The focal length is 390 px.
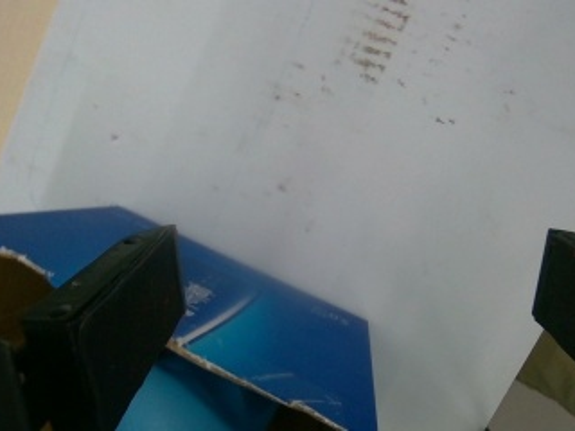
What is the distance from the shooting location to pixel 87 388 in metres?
0.064

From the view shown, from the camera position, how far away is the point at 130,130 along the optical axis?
1.173 ft

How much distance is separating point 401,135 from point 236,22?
6.86 inches

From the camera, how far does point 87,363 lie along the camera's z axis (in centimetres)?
6.3

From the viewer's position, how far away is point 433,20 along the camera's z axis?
0.332 m

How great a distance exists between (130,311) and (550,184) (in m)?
0.370

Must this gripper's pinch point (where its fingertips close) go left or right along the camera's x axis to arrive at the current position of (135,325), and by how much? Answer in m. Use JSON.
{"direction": "left", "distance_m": 0.048}

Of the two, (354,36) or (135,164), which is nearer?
(354,36)

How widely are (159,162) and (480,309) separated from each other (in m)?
0.320

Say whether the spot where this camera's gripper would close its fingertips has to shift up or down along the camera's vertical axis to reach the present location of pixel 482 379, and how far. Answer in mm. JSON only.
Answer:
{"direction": "down", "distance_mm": 147}

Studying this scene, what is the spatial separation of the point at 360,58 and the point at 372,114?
49mm

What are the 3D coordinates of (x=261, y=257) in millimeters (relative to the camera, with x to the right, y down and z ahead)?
(-23, 38, 358)

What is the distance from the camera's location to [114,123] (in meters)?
0.359

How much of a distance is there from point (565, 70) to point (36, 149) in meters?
0.479

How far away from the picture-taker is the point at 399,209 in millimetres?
343

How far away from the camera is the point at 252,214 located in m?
0.355

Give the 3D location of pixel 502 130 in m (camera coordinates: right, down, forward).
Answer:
(0.192, -0.076, 0.333)

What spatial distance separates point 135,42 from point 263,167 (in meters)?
0.155

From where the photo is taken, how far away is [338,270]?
1.156ft

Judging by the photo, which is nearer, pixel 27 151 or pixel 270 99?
pixel 270 99

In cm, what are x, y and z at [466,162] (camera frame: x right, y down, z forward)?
(16.0, -4.7, 33.7)

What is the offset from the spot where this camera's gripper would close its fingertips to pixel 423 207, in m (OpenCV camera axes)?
(0.103, -0.015, 0.228)

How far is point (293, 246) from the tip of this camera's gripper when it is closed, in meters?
0.243

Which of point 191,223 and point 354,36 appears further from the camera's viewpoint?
point 191,223

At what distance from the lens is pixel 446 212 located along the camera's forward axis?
339mm
